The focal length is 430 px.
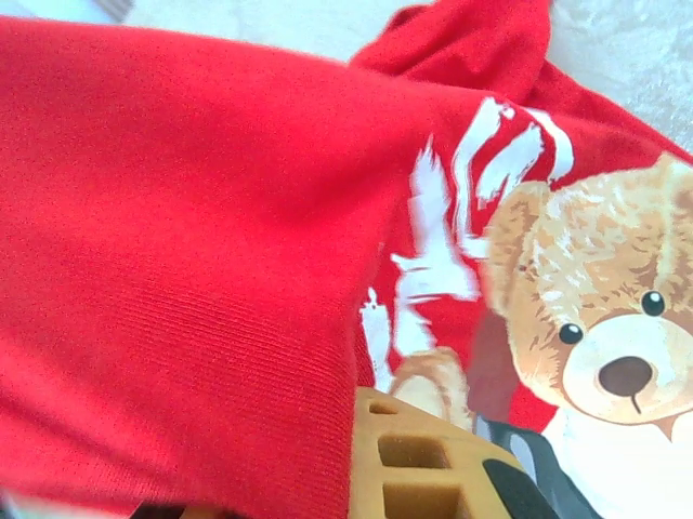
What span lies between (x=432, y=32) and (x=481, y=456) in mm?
257

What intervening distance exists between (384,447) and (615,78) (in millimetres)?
260

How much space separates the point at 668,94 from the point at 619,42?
1.71 inches

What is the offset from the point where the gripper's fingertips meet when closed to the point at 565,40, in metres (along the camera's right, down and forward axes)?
(0.135, -0.166, 0.164)

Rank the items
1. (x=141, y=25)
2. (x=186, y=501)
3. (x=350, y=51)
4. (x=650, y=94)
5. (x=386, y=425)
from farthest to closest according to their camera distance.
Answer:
1. (x=141, y=25)
2. (x=350, y=51)
3. (x=650, y=94)
4. (x=386, y=425)
5. (x=186, y=501)

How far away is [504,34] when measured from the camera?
24.5 centimetres

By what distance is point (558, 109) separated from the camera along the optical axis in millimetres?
234

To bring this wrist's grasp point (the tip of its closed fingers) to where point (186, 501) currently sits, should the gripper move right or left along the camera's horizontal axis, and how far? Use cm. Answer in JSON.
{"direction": "left", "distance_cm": 2.1}

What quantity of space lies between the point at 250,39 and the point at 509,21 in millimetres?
239

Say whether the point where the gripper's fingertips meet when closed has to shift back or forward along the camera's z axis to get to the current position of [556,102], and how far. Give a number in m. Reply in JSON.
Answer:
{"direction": "forward", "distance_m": 0.141}

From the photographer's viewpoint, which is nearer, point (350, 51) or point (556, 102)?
point (556, 102)

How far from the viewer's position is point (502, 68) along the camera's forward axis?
245 millimetres

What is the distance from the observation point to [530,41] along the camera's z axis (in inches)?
9.46

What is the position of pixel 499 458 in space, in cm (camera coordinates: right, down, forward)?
(2.3, 3.0, 6.4)

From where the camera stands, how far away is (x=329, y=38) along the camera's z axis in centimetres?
34.4

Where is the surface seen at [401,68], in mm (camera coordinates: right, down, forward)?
(35, -115, 260)

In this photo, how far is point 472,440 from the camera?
6.9 centimetres

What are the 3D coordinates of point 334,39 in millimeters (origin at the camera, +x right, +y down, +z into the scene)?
(-8, -175, 341)

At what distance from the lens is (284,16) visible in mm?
375

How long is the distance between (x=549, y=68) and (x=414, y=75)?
0.250 ft

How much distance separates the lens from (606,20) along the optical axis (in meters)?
0.250

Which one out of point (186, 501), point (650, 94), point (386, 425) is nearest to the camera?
point (186, 501)

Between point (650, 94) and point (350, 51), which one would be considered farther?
point (350, 51)

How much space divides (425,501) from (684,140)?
245mm

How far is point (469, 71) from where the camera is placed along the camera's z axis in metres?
0.247

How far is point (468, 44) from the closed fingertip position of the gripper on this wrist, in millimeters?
235
